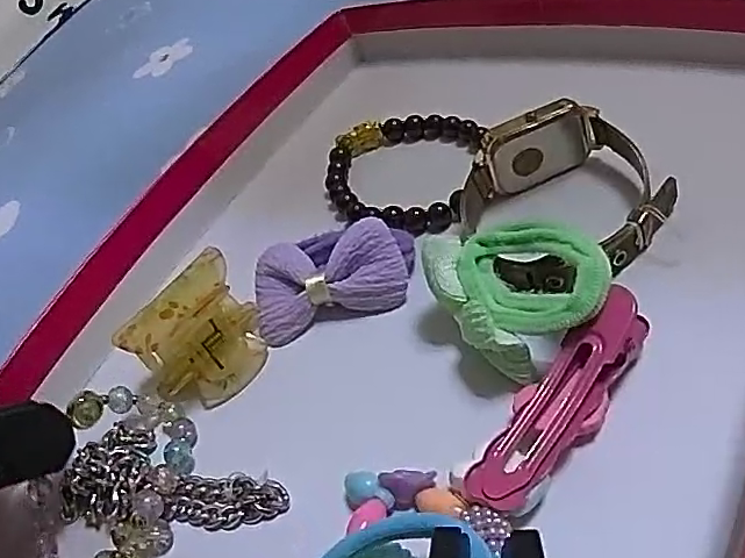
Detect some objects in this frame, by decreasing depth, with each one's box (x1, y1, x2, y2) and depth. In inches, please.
1. dark bead bracelet: [324, 114, 485, 236]; 9.9 in
2. wristwatch: [459, 98, 678, 291]; 8.1 in
3. purple bow hair tie: [255, 216, 415, 346]; 7.7 in
4. yellow claw clip: [114, 248, 267, 407]; 7.3 in
5. green hair tie: [417, 222, 611, 384]; 6.5 in
6. pink hair clip: [463, 285, 650, 515]; 5.9 in

